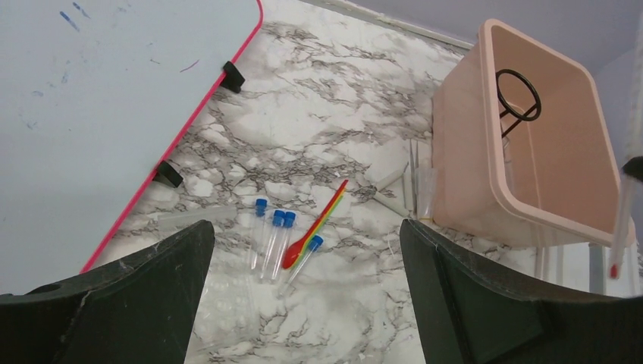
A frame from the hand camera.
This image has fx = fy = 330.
### I need to center on the whiteboard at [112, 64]. Shift left or right?
Left.

### How far ahead of the fingertips, along the approach axis, is the whiteboard? [mm]
Around 188 millimeters.

